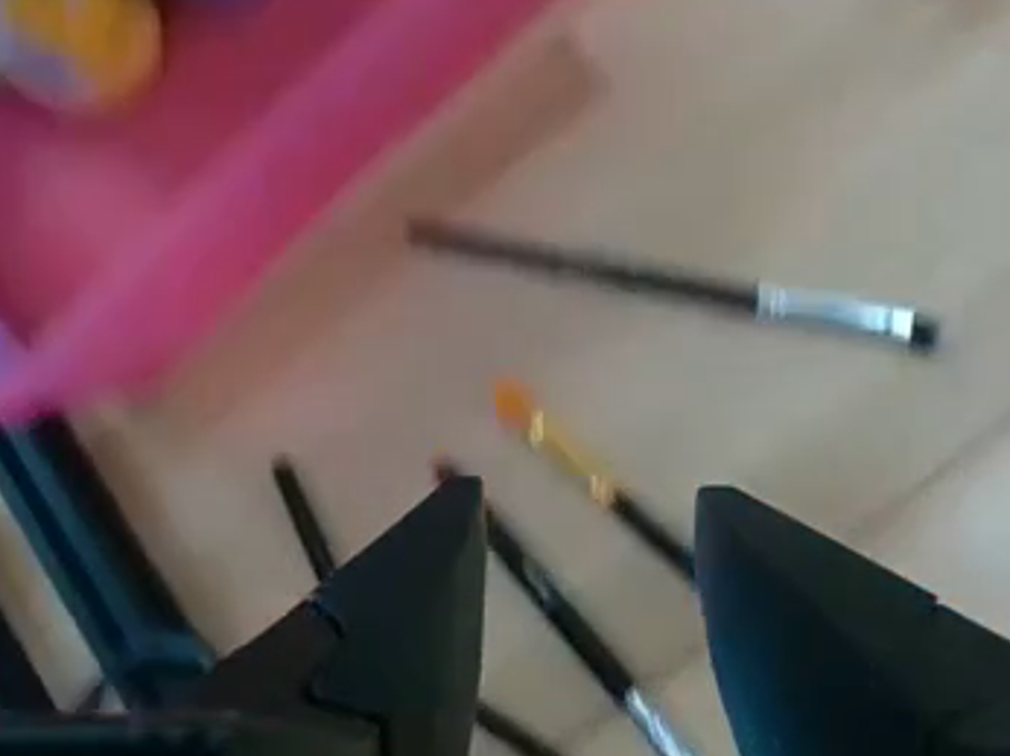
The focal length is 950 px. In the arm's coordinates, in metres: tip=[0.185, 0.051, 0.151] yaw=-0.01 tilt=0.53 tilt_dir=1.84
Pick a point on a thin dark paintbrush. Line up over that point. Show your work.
Thin dark paintbrush: pixel (766, 302)
Spot straight below the gripper: (636, 512)
Offset right in the picture: about 0.037 m
Offset up in the picture: about 0.057 m
Picture right, in the arm's axes = (cos(yaw), sin(yaw)) = (cos(-0.01), sin(-0.01)) = (1.000, -0.010)
Picture up, in the arm's axes = (-sin(yaw), cos(yaw)) = (0.010, 1.000)
Move = offset right * picture right + offset up * picture up = 0.037 * (1.000, -0.010) + 0.057 * (0.010, 1.000) = (0.038, 0.057) m
New position = tip + move = (0.185, 0.051) + (0.038, 0.057) = (0.223, 0.108) m
Distance to move = sqrt(0.038^2 + 0.057^2) = 0.069 m
Lined up to begin with (within 0.02 m)? 0.069 >= 0.02, so no
